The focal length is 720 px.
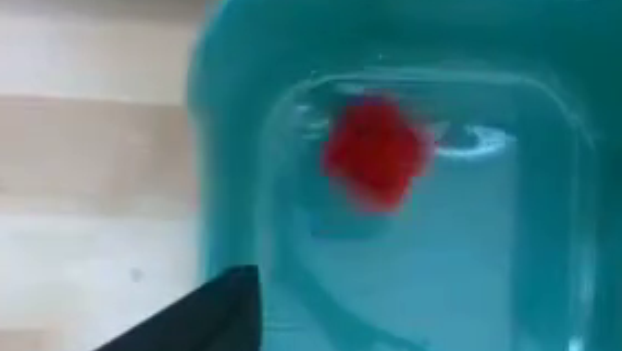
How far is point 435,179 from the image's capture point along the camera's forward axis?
0.294 metres

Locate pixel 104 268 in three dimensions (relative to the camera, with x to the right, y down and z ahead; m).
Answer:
(-0.078, 0.036, 0.286)

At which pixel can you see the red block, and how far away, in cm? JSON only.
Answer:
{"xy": [371, 151], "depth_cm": 26.8}

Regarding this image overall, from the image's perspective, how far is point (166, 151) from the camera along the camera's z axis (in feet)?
0.935

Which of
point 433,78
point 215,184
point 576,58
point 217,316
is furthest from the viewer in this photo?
point 433,78

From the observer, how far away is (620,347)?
11.31 inches

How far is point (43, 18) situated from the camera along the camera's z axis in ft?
0.909

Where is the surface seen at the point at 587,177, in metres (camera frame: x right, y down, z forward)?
(0.120, 0.001, 0.300)

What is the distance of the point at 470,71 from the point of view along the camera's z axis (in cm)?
29.1

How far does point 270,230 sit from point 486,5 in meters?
0.120

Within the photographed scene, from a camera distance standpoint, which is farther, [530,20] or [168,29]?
[168,29]

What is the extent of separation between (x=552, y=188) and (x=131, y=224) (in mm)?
173

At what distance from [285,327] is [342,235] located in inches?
1.72

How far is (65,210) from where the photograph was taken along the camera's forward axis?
28.2 cm

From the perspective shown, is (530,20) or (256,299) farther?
(530,20)

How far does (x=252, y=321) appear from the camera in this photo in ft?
0.327

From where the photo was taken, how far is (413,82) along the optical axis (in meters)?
0.289

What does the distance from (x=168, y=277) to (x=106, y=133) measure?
2.35 inches
